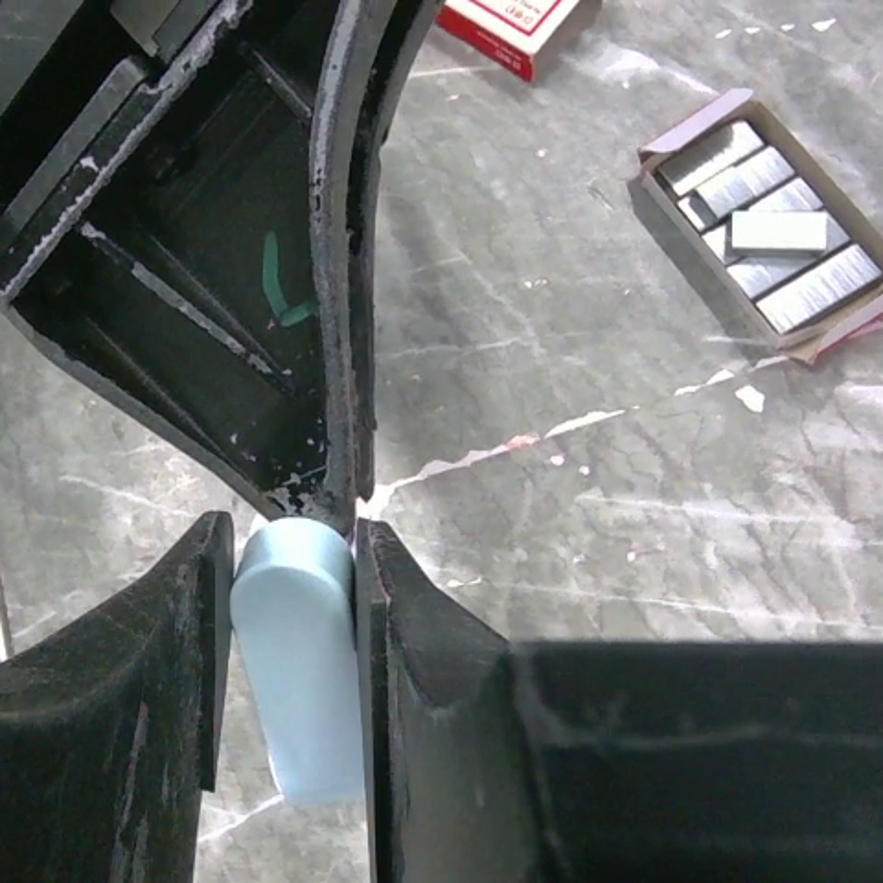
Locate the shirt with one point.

No shirt in view, so I can't say.

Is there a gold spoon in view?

nope

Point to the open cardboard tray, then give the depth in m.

x=652, y=166, 0.25 meters

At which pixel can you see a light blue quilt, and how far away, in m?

I don't see any light blue quilt in this image.

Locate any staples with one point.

x=825, y=276

